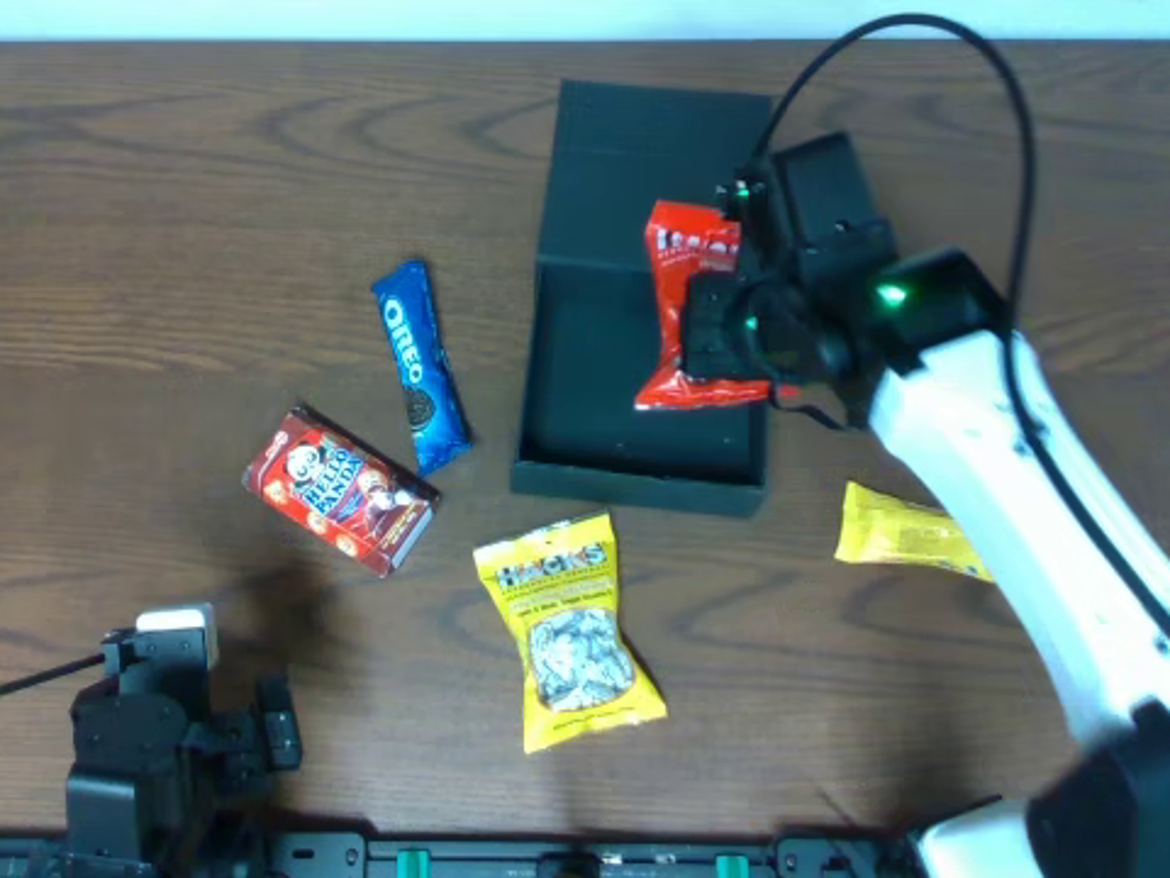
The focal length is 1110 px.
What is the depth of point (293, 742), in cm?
71.5
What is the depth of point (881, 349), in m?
0.498
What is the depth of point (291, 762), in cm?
72.3
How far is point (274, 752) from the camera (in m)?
0.719
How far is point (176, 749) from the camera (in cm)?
57.0
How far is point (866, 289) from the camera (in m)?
0.518
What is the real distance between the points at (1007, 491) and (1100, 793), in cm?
12.0
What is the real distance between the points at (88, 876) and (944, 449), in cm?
46.8
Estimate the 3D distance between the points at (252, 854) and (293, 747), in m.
0.069
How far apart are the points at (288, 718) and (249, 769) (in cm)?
3.9
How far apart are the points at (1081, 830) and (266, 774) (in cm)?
46.6
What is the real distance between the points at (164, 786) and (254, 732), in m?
0.115
